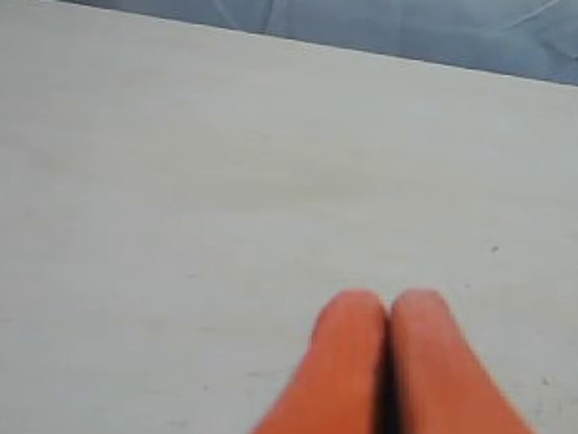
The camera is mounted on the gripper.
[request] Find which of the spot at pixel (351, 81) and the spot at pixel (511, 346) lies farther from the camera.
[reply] the spot at pixel (351, 81)
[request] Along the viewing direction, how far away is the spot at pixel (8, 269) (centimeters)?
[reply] 44.4cm
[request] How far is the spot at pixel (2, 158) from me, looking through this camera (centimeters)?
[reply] 51.9cm
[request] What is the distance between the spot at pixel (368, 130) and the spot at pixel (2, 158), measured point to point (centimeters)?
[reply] 21.6cm
